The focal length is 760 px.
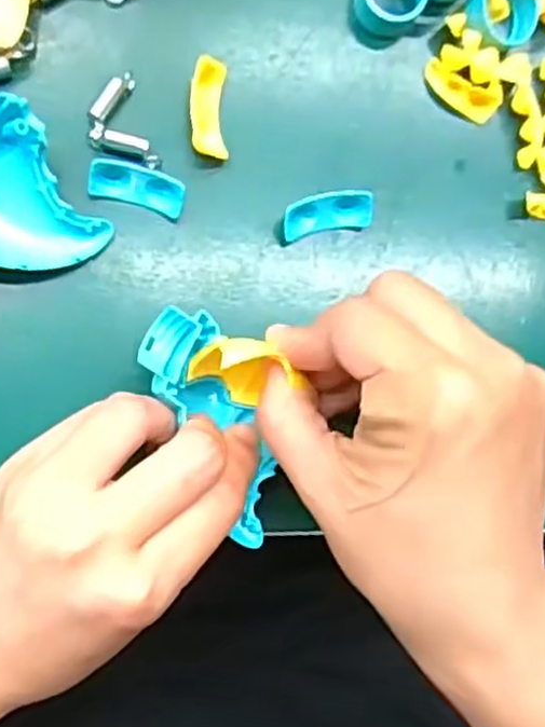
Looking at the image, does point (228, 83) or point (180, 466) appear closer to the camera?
point (180, 466)

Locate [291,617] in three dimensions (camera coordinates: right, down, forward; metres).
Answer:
(0.010, 0.129, 0.375)

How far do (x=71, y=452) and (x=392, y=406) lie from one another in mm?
95

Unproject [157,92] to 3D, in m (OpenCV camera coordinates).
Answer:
(-0.043, -0.098, 0.289)

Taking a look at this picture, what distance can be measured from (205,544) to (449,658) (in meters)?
0.078

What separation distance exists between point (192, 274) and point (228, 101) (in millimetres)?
65

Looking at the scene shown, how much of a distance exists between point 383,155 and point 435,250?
0.041 m

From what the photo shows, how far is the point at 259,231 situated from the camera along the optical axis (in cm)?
29.2

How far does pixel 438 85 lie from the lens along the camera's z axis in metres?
0.308

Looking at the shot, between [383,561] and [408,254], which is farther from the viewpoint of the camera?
[408,254]

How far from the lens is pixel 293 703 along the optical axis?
0.358 m

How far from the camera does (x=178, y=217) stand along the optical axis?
0.284 metres

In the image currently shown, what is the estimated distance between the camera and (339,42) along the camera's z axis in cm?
30.6

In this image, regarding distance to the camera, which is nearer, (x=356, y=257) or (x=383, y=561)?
(x=383, y=561)

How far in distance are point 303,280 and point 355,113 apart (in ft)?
0.218

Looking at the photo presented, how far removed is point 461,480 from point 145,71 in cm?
18.8

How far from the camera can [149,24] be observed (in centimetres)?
29.2

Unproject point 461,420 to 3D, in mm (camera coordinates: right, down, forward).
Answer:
(48, 15, 199)

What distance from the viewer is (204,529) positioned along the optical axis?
225 millimetres

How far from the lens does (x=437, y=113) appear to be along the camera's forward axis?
308 mm

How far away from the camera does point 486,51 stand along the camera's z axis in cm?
30.8
